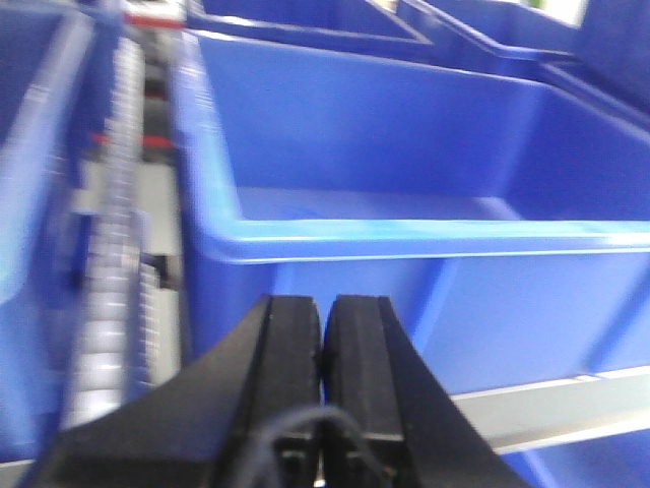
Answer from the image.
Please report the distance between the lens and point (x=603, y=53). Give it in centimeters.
73 cm

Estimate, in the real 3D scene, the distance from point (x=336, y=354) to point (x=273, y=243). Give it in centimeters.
14 cm

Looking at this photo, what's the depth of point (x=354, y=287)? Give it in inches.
11 in

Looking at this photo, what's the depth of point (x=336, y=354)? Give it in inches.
4 in

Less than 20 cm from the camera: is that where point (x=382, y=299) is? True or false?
True

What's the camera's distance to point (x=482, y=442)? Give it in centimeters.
7 cm

